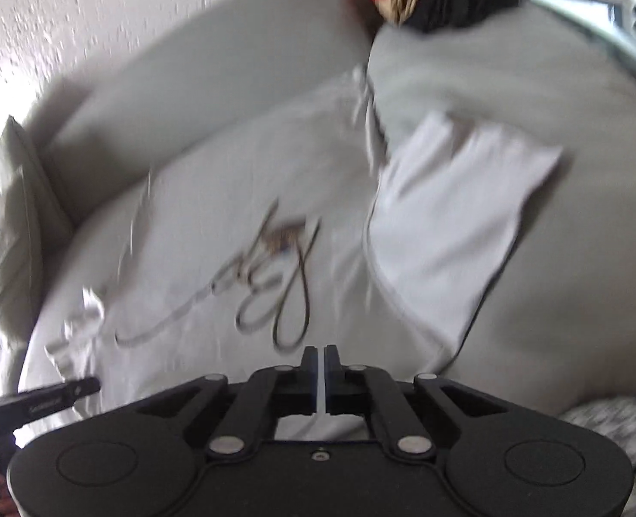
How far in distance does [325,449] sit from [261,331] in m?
0.18

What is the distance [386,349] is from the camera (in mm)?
185

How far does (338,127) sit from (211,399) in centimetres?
36.6

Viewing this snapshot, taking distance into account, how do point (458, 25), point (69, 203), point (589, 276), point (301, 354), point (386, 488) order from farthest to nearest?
point (69, 203) → point (458, 25) → point (301, 354) → point (589, 276) → point (386, 488)

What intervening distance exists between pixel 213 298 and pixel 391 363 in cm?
16.8

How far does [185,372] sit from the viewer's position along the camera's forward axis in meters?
0.23

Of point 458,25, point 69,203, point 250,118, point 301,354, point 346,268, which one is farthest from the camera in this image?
point 69,203

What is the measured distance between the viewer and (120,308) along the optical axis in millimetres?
339

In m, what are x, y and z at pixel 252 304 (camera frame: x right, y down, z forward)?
(-0.052, 0.036, 0.249)

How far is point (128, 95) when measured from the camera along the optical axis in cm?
52.0

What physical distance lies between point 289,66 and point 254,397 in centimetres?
53.0

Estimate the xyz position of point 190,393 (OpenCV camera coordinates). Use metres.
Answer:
(-0.035, 0.036, 0.078)

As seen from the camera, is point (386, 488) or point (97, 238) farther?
point (97, 238)

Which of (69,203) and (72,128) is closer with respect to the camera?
(72,128)

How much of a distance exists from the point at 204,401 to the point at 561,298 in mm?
171

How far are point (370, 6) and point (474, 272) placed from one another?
19.99 inches

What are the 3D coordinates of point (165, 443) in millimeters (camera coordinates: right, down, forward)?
(-31, 36, 51)

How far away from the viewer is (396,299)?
0.20m

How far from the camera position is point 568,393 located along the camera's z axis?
0.372ft

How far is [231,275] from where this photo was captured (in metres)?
0.28

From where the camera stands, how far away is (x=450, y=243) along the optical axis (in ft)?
0.67

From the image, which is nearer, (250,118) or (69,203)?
(250,118)

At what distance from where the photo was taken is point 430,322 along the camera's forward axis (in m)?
0.18
